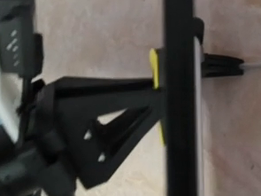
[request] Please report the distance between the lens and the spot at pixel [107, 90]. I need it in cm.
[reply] The spot at pixel [107, 90] sits about 31.9 cm away.
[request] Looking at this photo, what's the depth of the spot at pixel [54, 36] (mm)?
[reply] 585 mm.
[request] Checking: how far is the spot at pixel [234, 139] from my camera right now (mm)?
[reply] Approximately 363 mm.
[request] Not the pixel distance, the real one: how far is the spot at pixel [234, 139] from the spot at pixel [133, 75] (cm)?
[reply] 13.9 cm
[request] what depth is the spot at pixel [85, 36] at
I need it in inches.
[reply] Roughly 21.0 in from the viewpoint.
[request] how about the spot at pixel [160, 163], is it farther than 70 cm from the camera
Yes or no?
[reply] No
